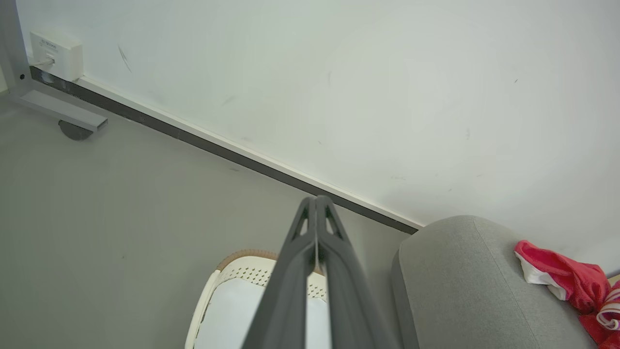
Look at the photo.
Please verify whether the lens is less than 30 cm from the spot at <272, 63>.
No.
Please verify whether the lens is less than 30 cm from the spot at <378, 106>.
No.
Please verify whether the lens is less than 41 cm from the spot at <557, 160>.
No.
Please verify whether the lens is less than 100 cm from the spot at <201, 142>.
Yes.
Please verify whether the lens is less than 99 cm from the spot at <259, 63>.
Yes.
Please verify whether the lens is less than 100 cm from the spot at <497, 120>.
Yes.
